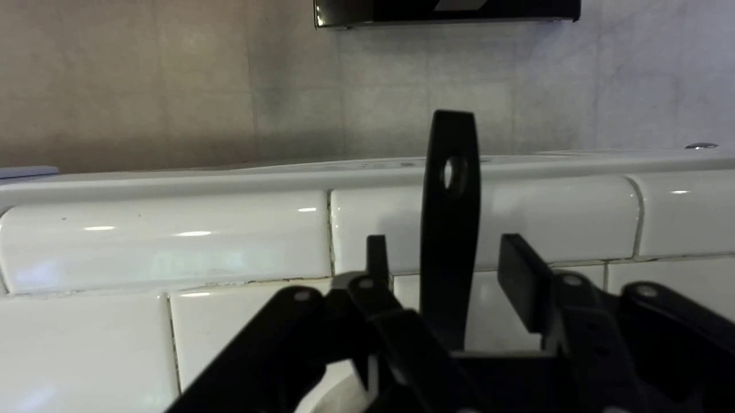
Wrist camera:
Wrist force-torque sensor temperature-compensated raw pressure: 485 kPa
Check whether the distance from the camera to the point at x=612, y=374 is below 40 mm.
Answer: Nope.
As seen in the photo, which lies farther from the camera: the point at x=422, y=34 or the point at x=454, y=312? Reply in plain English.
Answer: The point at x=422, y=34 is further away.
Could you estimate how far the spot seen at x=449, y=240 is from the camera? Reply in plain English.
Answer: About 155 mm from the camera.
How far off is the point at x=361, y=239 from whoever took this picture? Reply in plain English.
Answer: Close to 205 mm.
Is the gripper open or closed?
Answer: Open
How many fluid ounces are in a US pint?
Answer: 16 fluid ounces
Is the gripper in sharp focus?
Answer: No, slightly blurry
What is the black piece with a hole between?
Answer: It is between the two black gripper fingers.
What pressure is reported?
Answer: The reported pressure is 485 kPa.
